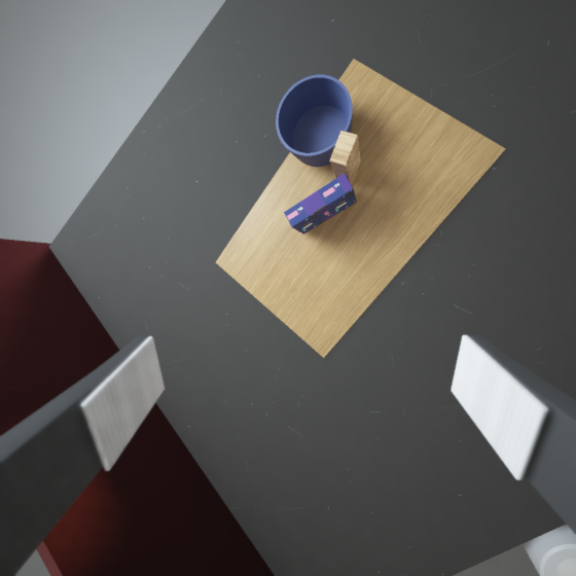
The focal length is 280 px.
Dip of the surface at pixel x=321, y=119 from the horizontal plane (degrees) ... 0
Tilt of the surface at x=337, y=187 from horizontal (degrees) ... 0
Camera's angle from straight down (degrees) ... 17
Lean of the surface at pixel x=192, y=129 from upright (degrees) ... 90
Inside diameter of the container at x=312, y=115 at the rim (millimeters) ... 104
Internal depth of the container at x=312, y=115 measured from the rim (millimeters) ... 57
